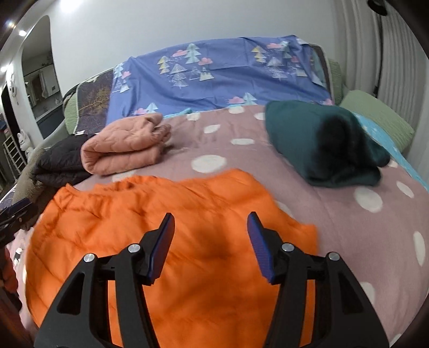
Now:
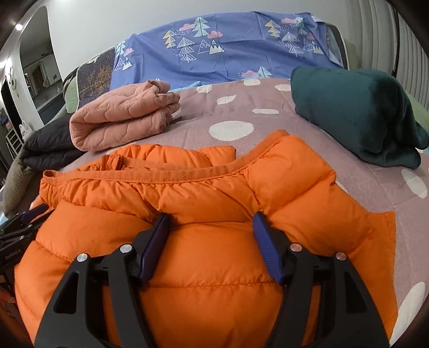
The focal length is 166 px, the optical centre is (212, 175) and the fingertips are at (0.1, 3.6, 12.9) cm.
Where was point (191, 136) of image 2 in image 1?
[178, 168]
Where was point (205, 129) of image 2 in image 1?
[188, 162]
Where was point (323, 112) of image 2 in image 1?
[283, 145]
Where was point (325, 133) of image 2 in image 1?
[286, 162]
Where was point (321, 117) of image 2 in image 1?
[282, 148]
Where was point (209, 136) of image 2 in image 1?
[191, 168]
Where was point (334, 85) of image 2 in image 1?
[292, 123]
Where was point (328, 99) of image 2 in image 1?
[286, 135]
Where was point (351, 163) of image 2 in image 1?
[298, 188]
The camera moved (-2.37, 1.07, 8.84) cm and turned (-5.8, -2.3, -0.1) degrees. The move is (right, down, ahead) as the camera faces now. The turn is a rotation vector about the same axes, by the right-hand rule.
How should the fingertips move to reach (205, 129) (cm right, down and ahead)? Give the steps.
Match in image 1: (188, 162)
Lens distortion: too large to triangulate
Depth ≈ 25.5 cm
Right of the camera ≈ -1.1 cm
Down from the camera ≈ -7.3 cm
From the fingertips = (right, down, depth) − fingertips = (-1.1, -7.3, 25.5) − (0.1, 3.6, 12.9) = (-1.2, -10.9, 12.6) cm
Between the fingers? no
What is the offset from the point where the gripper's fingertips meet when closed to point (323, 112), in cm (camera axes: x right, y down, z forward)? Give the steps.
Match in image 1: (283, 145)
Lens distortion: too large to triangulate
Depth ≈ 21.2 cm
Right of the camera ≈ 18.3 cm
Down from the camera ≈ -10.4 cm
From the fingertips = (right, down, depth) − fingertips = (18.3, -10.4, 21.2) − (0.1, 3.6, 12.9) = (18.2, -14.0, 8.3) cm
Between the fingers? no
